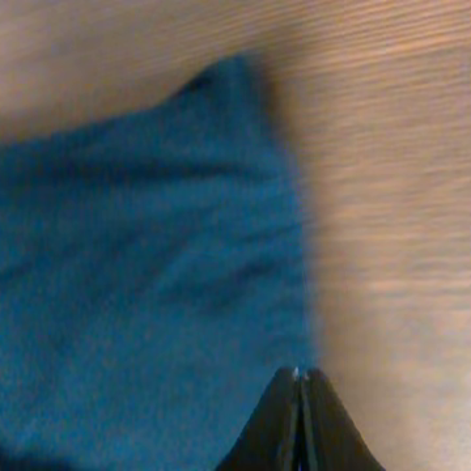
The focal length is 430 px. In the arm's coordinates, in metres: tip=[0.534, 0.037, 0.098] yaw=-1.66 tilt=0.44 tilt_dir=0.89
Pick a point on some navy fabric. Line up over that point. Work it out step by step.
Navy fabric: at (97, 293)
Spot straight below the gripper: (384, 273)
Error right in the image ≈ -0.164 m
Error up in the image ≈ -0.029 m
Image right, in the arm's axes = (cos(yaw), sin(yaw)) = (cos(-1.66), sin(-1.66)) = (-0.089, -0.996)
Image up, in the arm's axes = (-sin(yaw), cos(yaw)) = (0.996, -0.089)
Move = error right × image right + error up × image up = -0.164 × (-0.089, -0.996) + (-0.029) × (0.996, -0.089) = (-0.014, 0.166) m
Target = tip + move = (0.534, 0.037) + (-0.014, 0.166) = (0.520, 0.203) m
Distance to move = √((-0.014)² + 0.166²) = 0.167 m
Lined up before the move (within 0.02 m)? 0.167 ≥ 0.02, so no
